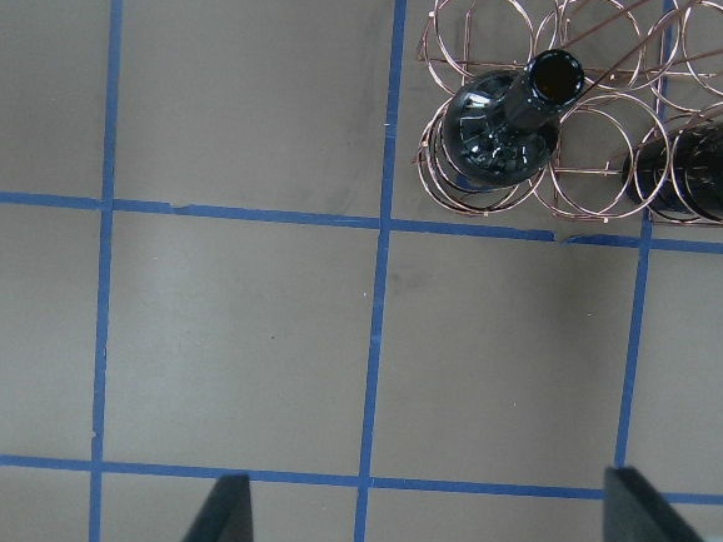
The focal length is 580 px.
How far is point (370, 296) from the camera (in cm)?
52.3
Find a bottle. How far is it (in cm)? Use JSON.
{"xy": [500, 118], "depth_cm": 32.3}
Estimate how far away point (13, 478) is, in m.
0.527
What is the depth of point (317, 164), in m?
0.511
